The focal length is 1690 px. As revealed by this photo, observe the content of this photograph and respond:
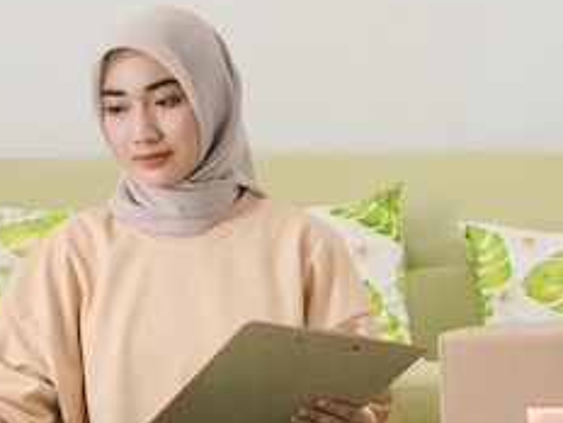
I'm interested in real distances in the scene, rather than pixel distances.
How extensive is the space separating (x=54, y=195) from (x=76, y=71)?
0.35 meters

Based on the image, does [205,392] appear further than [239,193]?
No

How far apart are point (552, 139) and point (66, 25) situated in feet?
3.14

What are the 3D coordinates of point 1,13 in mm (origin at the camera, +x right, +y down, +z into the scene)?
(-548, -388, 3290)

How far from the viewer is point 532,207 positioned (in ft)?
9.95

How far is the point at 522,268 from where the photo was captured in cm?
288

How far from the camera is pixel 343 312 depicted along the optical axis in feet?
6.25

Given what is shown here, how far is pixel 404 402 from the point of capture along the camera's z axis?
2505 mm

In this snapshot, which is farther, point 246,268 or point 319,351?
point 246,268

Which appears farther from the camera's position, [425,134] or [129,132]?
[425,134]

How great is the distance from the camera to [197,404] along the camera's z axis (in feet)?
5.21

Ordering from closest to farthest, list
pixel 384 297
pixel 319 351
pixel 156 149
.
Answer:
pixel 319 351
pixel 156 149
pixel 384 297

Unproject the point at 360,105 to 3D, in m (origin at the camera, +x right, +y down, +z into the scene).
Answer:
(0.15, -0.20, 3.28)

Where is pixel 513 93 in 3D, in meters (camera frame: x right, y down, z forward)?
(0.44, -0.22, 3.28)

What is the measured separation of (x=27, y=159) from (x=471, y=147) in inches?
33.3

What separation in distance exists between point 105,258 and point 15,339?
0.46ft

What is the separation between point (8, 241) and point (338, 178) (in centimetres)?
61

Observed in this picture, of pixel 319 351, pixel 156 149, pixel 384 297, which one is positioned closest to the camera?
pixel 319 351

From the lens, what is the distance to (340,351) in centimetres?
157

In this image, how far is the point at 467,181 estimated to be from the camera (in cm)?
306

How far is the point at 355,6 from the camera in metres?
3.29

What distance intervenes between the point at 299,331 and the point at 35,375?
0.51 meters

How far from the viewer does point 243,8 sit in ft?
10.8
